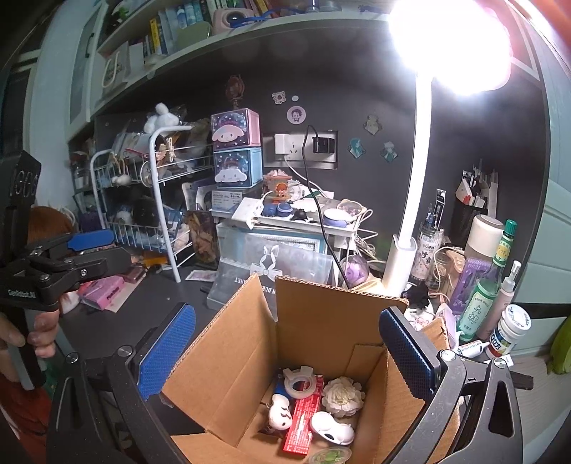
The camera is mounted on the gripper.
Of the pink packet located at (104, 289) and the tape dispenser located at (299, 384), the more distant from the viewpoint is the pink packet.
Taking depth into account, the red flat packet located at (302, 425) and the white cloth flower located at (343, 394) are 64 mm apart.
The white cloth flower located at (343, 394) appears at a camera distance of 218 mm.
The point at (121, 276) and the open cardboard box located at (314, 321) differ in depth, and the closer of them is the open cardboard box located at (314, 321).
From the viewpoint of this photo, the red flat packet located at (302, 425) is 193 mm away.
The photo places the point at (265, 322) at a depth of 231 mm.
